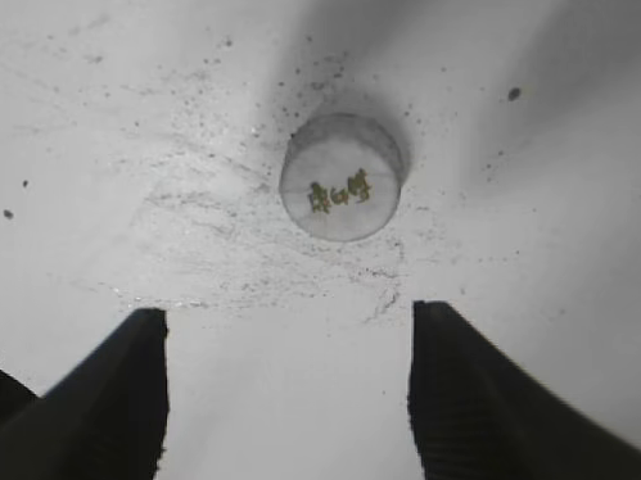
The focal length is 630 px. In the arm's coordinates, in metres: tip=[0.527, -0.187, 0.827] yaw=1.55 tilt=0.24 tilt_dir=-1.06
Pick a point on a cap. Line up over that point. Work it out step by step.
Cap: pixel (339, 177)
Going straight down, the gripper lands at: (320, 241)
Error right in the picture ≈ 0.004 m
Error up in the picture ≈ 0.018 m
Picture right, in the arm's axes = (cos(yaw), sin(yaw)) = (cos(1.55), sin(1.55)) = (0.021, 1.000)
Picture up, in the arm's axes = (-sin(yaw), cos(yaw)) = (-1.000, 0.021)
Move = error right · picture right + error up · picture up = 0.004 · (0.021, 1.000) + 0.018 · (-1.000, 0.021) = (-0.018, 0.004) m
New position = tip + move = (0.527, -0.187) + (-0.018, 0.004) = (0.509, -0.183) m
Distance to move = √((-0.018)² + 0.004²) = 0.018 m
Lined up before the move (within 0.02 m)? 0.018 < 0.02, so yes
